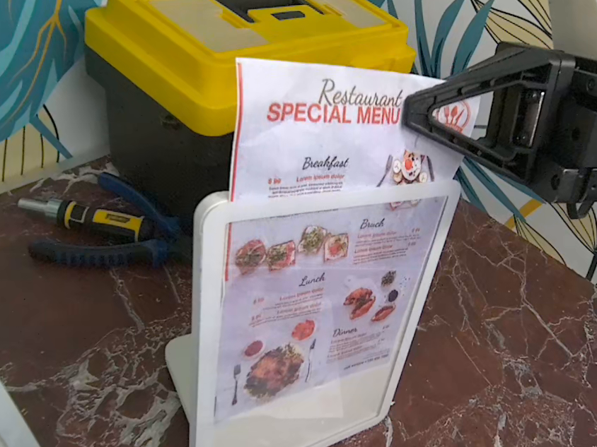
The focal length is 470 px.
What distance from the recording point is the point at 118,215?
47.5 cm

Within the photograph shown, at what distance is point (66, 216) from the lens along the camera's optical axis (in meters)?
0.473

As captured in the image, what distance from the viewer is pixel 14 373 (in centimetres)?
37.7

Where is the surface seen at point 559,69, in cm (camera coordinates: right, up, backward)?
(13.6, 7.4, -23.4)

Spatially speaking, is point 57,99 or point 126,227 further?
point 57,99

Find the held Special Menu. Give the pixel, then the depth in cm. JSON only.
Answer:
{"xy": [329, 137], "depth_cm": 23.7}

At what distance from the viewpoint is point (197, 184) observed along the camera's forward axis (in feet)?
1.510

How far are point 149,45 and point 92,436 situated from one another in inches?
11.63

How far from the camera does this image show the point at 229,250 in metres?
0.242

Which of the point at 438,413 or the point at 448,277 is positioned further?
the point at 448,277

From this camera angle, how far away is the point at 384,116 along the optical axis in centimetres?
24.7

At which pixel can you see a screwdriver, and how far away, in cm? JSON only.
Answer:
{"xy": [94, 217], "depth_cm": 47.4}

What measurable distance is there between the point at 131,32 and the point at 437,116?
0.987 feet

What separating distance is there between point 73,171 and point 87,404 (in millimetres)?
264

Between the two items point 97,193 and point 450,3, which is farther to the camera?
point 450,3

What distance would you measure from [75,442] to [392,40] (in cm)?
51.1

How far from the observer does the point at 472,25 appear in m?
0.668

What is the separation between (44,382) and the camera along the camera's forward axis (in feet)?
1.236

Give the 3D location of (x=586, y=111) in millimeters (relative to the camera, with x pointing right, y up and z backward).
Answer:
(145, 53, -225)
